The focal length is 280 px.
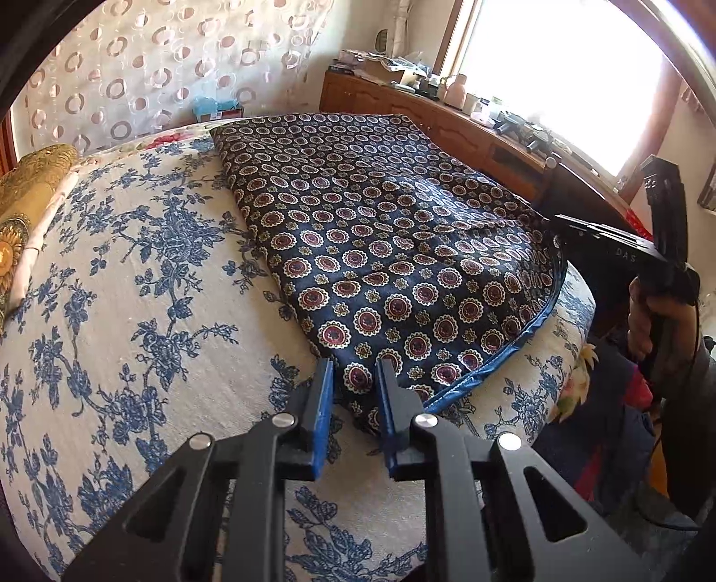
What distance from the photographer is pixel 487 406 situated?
139 mm

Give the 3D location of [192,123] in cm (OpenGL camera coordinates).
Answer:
(-114.5, 121.6, -138.7)

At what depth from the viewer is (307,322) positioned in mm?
140

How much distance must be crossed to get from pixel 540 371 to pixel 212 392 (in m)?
0.20

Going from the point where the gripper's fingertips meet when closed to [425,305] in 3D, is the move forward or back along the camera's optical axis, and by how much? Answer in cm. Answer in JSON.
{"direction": "forward", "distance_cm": 2.4}

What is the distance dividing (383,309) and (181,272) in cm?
12.8

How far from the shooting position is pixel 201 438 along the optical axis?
6.2 centimetres

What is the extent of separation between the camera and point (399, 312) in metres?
0.15

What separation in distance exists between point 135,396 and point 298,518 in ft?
0.31

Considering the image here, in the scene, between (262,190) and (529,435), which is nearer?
(529,435)

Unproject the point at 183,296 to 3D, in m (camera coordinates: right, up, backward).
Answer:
(-0.102, 0.000, -0.139)

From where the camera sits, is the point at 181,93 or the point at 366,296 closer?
the point at 366,296

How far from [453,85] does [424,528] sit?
187.2cm

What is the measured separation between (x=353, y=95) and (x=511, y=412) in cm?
206.5

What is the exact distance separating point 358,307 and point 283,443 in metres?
0.09

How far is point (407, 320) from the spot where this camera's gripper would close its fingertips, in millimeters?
40

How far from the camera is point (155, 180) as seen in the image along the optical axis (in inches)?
8.34

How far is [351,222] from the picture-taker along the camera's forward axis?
198 millimetres

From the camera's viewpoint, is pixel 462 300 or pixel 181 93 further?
pixel 181 93

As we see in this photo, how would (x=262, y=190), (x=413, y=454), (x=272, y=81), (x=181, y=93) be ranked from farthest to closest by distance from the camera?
1. (x=272, y=81)
2. (x=181, y=93)
3. (x=262, y=190)
4. (x=413, y=454)

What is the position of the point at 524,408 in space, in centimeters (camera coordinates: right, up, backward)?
(10.6, -7.0, -13.9)

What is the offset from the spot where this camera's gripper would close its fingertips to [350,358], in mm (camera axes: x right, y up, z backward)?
(-3, 5, 0)

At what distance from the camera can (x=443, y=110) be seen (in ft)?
3.78

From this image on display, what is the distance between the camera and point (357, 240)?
18.6 centimetres

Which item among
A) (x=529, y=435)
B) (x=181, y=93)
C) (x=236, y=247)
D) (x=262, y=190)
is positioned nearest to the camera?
(x=529, y=435)

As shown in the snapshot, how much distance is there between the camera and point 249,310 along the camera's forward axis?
5.72 inches

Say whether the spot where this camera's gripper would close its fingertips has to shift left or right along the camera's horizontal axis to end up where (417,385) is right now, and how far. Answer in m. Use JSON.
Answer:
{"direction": "right", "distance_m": 0.031}
